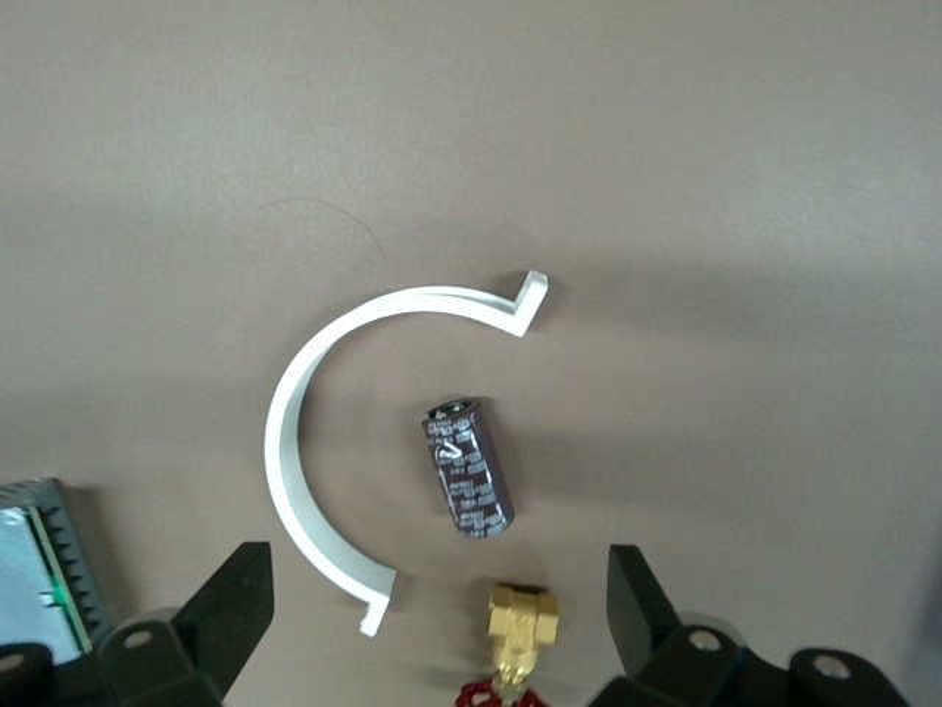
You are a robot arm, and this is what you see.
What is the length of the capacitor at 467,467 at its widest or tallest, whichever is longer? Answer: Approximately 6.6 cm.
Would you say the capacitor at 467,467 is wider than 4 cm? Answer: No.
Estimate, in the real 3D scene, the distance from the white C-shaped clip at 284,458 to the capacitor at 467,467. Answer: Approximately 9.0 cm.
